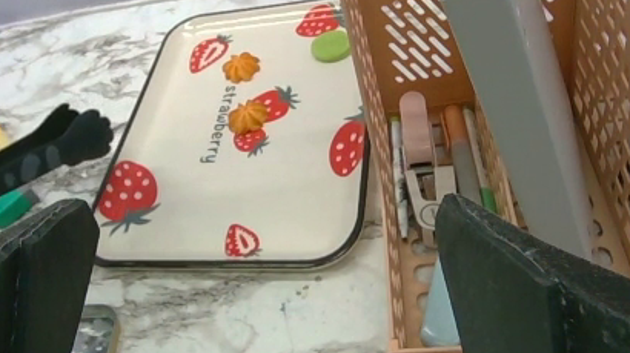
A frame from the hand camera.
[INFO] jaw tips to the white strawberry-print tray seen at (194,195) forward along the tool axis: 24.4 centimeters.
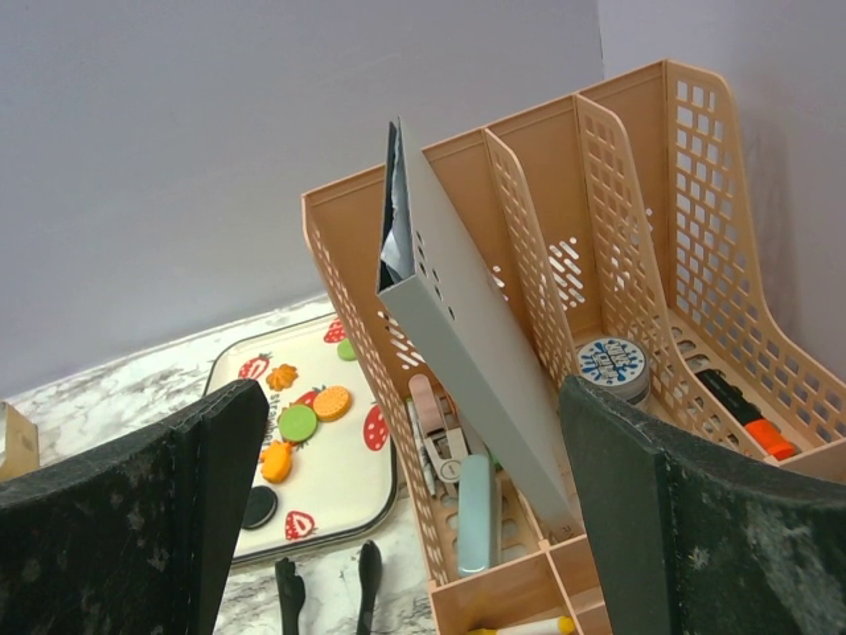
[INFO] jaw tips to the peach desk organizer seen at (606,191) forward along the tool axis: 28.2 centimeters.
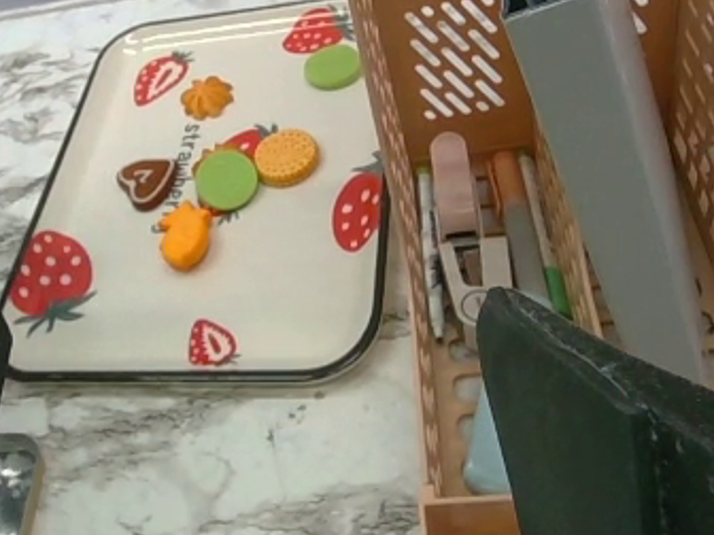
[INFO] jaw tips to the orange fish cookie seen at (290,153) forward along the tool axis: 32.8 centimeters.
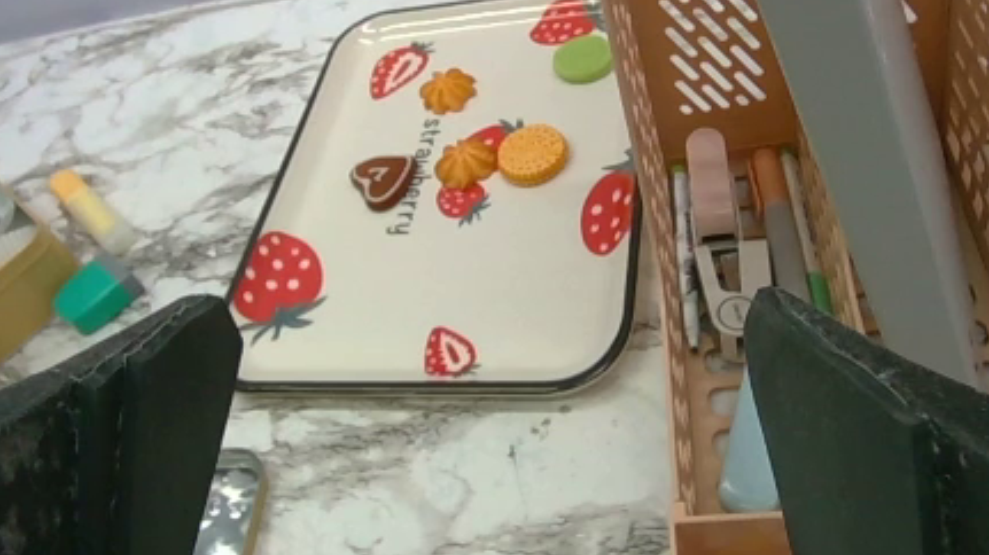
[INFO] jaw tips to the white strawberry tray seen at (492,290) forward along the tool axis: 22.5 centimeters.
